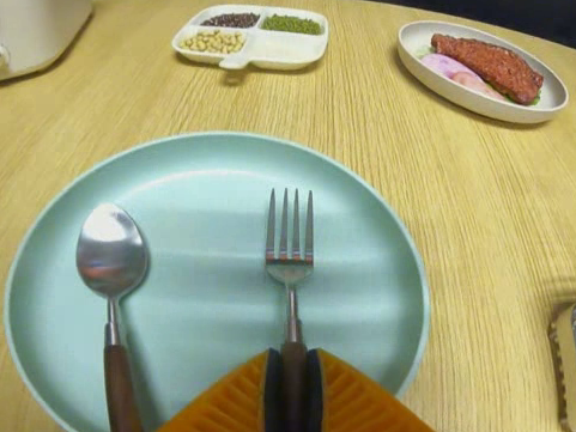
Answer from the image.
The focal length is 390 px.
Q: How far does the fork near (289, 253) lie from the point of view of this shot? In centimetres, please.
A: 19.8 centimetres.
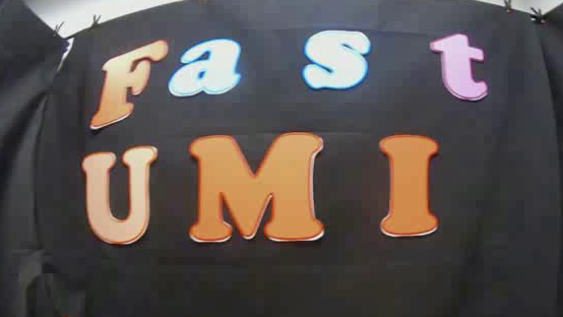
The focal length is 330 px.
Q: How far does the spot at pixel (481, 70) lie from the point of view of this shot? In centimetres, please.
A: 84.9 centimetres.
